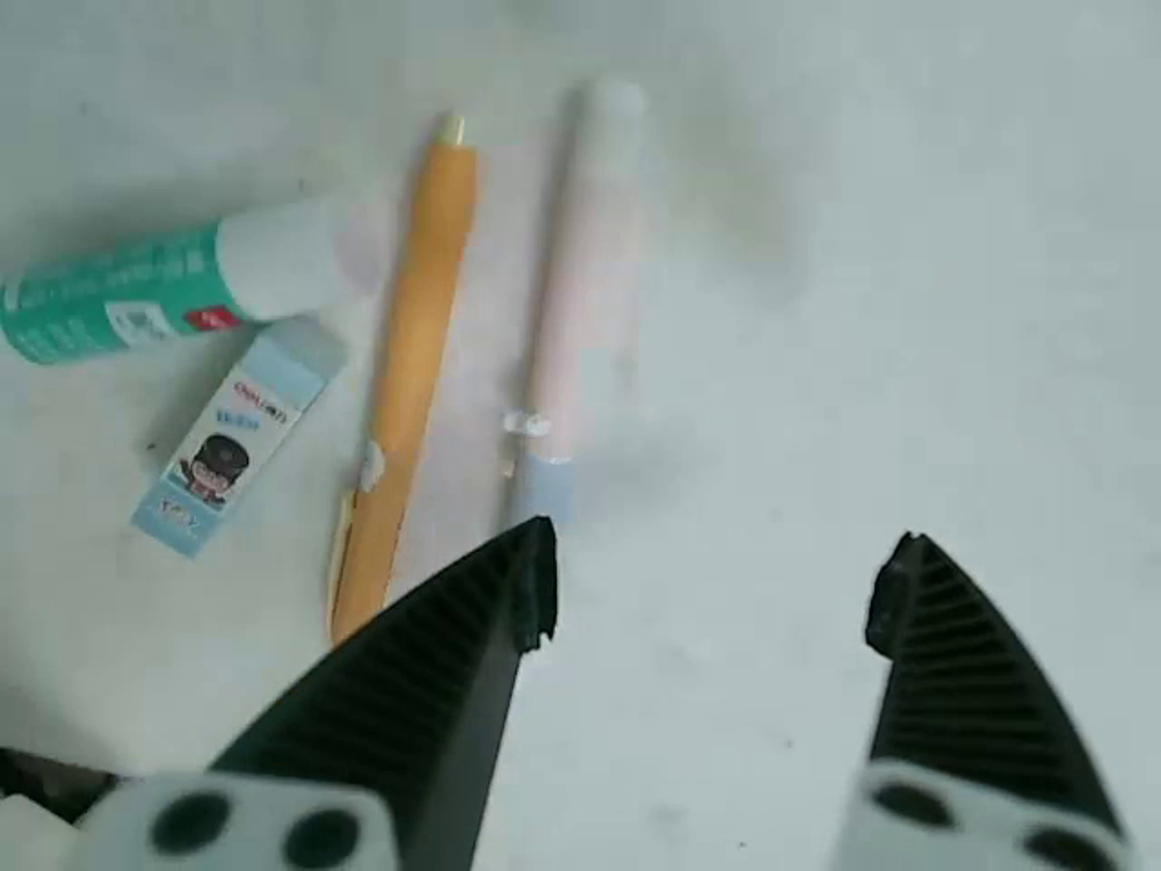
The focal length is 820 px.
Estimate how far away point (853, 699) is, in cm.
20.9
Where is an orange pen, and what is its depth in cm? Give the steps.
Location: (409, 347)
Edge pixels: (374, 376), (438, 389)
Size in the image = sqrt((438 - 374)^2 + (389 - 376)^2) = 65 px
Real size: about 1.4 cm
Distance = focal length * real size / size in the image = 820 * 1.4 / 65 = 17.7 cm
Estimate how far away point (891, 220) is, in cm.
15.4
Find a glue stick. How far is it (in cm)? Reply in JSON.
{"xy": [165, 293], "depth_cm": 14.8}
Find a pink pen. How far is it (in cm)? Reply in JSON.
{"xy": [581, 293], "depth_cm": 16.2}
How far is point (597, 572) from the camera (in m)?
0.194
